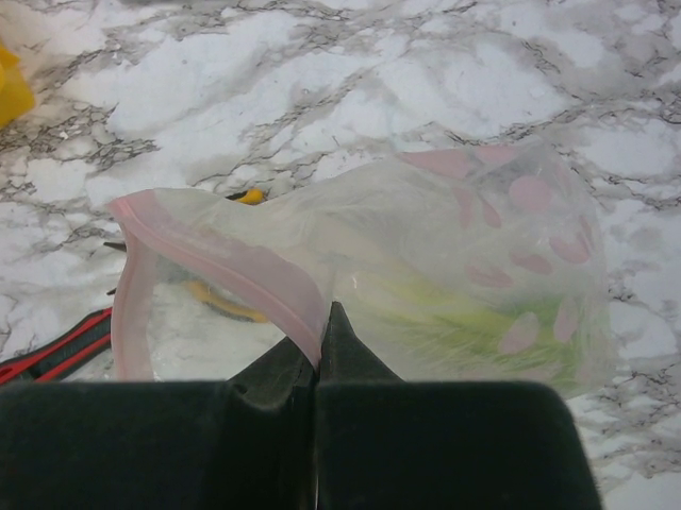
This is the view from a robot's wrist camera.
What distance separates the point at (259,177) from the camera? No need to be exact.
about 37 cm
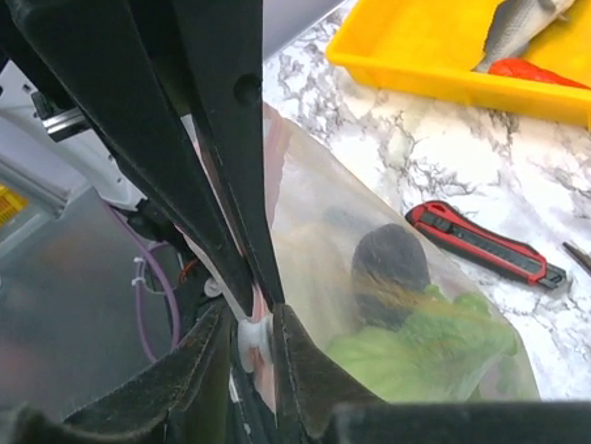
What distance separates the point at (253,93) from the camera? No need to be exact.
about 14 cm
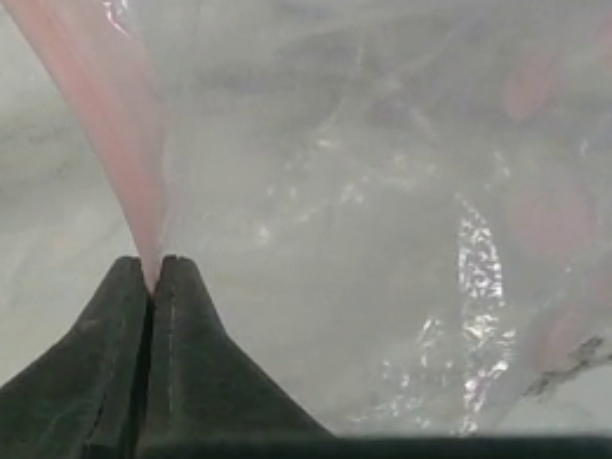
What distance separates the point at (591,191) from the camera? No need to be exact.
about 38 cm
